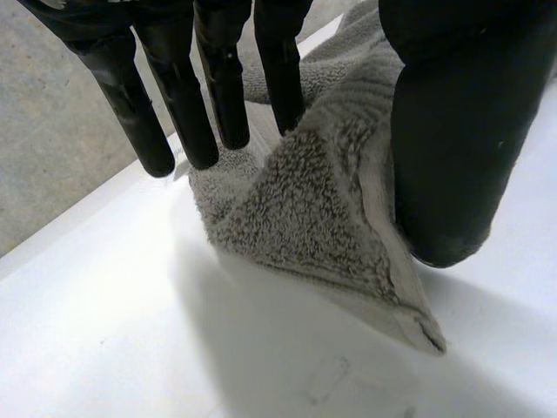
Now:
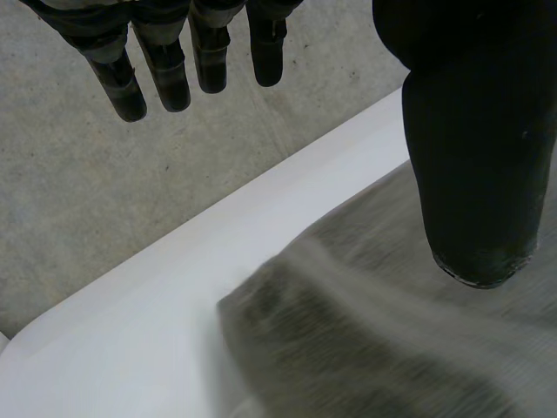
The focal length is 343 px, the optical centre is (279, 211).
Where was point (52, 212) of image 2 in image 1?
out of view
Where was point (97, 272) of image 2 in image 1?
[51, 213]
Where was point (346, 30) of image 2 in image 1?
out of view
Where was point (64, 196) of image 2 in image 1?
out of view
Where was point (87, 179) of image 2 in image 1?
[23, 112]
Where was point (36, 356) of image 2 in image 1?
out of view
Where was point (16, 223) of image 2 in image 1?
out of view
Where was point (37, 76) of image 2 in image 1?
out of view
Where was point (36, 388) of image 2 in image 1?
out of view
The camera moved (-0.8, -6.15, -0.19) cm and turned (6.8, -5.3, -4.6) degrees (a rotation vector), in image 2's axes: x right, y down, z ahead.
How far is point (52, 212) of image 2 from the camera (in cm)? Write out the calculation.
Match in image 1: out of view, so can't triangulate
Depth ≈ 54.6 cm
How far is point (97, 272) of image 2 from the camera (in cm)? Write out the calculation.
Match in image 1: (51, 213)
Lens distortion: small
Without the rotation = (51, 213) rotated by (-6.8, 5.3, 4.6) degrees = (92, 236)
Shift in y = 236 − 272 = -36 px
Pixels from centre = 236 − 211 = 25 px
Depth = (focal length × move down − pixels from centre × move ahead) ÷ shift = (343 × (-6.15) − 25 × (-0.19)) ÷ (-36) = (-2109.45 − (-4.75)) ÷ (-36) = -2104.7 ÷ (-36) = 58.5 cm
